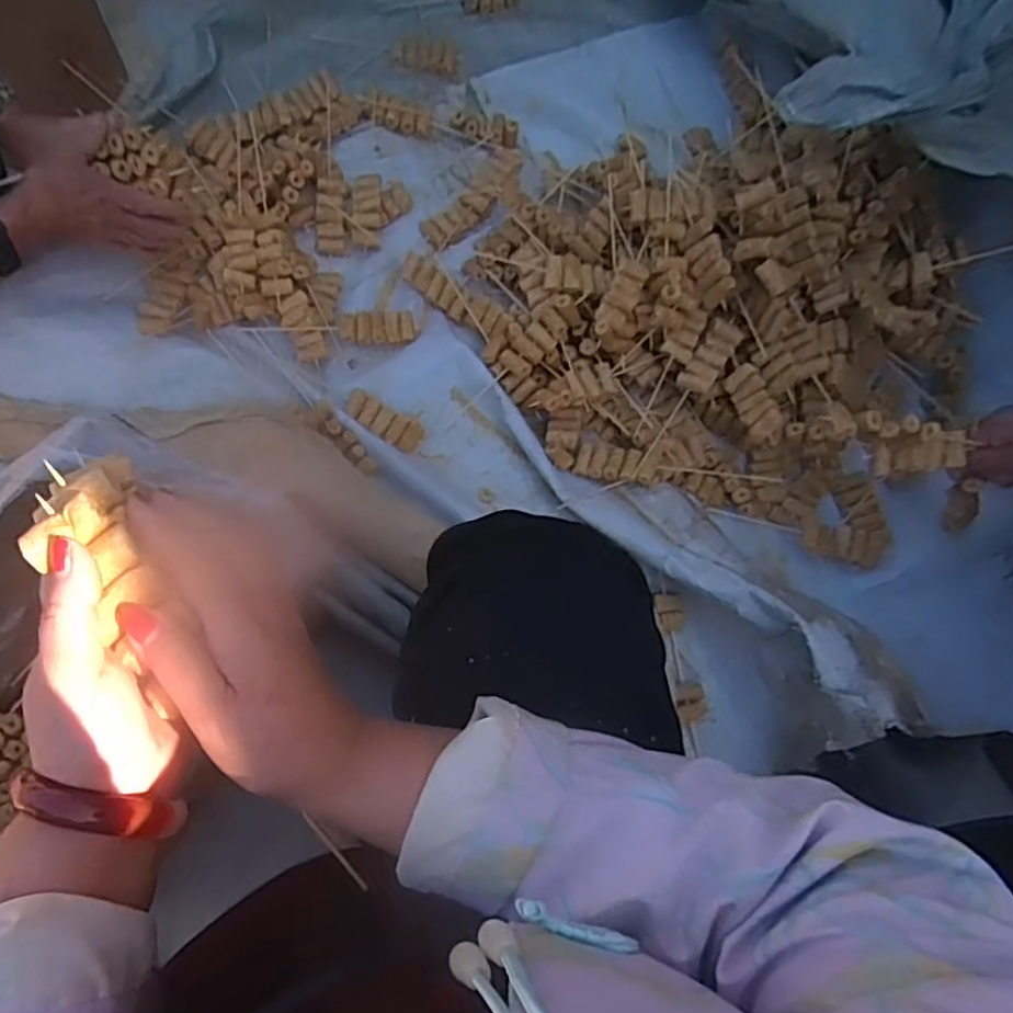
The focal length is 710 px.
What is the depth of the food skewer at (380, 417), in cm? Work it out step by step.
Opposite edges: (346, 400), (422, 442)
True size: about 10.6 cm
Size in pixels = sqrt((422 - 346)^2 + (442 - 400)^2) = 87 px
Distance = focal length * true size / size in pixels = 710 * 10.6 / 87 = 86.5 cm
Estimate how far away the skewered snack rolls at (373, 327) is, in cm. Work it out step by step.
Opposite edges: (337, 328), (418, 326)
True size: about 10.0 cm
Size in pixels = sqrt((418 - 337)^2 + (328 - 326)^2) = 81 px
Distance = focal length * true size / size in pixels = 710 * 10.0 / 81 = 87.7 cm
